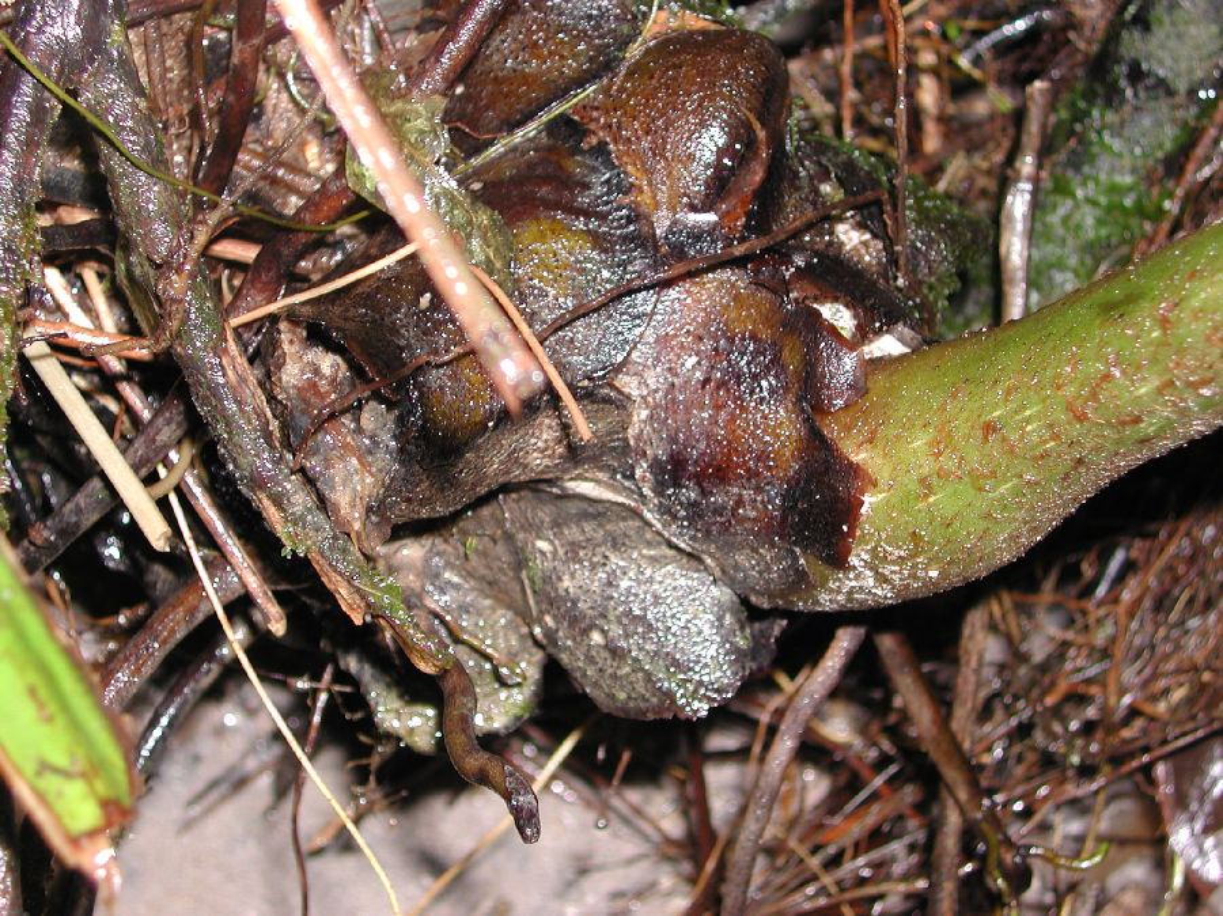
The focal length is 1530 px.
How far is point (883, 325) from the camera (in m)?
0.204
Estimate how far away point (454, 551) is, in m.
0.221
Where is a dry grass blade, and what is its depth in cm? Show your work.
Position in the image: (101, 445)
Opposite edges: (33, 344), (169, 548)
Size in the image = sqrt((169 - 33)^2 + (548 - 344)^2) = 245 px
True size: about 3.2 cm
Depth = focal length * true size / size in the image = 1530 * 3.2 / 245 = 20.0 cm
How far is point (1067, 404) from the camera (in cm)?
17.6
